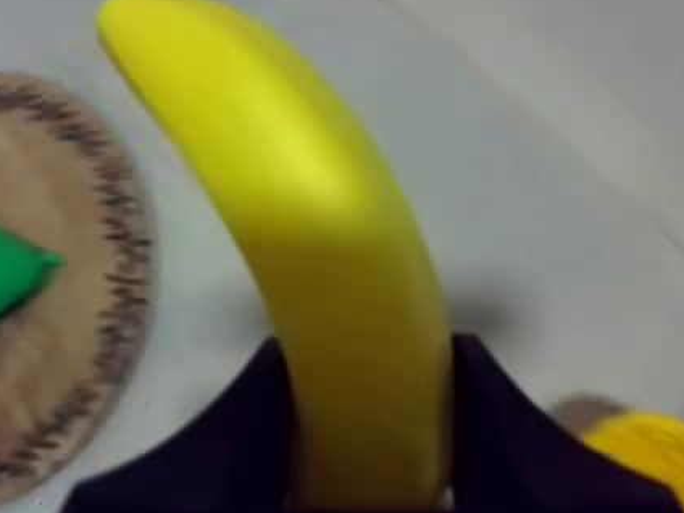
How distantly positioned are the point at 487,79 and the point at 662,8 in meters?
0.147

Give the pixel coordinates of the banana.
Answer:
[302,212]

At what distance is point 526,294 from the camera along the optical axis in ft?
1.282

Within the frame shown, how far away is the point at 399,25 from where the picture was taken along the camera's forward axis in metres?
0.436

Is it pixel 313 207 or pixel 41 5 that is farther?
pixel 41 5

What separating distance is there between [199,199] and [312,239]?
11.81 inches

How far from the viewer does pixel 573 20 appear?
14.05 inches

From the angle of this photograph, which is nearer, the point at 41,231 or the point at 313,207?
the point at 313,207

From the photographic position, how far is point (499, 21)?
0.396 metres

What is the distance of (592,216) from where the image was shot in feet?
1.341

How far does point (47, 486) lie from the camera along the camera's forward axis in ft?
1.094

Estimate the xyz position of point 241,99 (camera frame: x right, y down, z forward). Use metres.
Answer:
(-0.017, -0.027, 0.103)

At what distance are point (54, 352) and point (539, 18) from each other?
37.2 centimetres

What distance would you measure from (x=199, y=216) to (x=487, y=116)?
207mm

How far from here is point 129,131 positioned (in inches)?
15.70

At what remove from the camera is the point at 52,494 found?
13.07 inches

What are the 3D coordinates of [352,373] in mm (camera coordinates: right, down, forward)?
(2, 21, 113)

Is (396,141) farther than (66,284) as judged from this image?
Yes
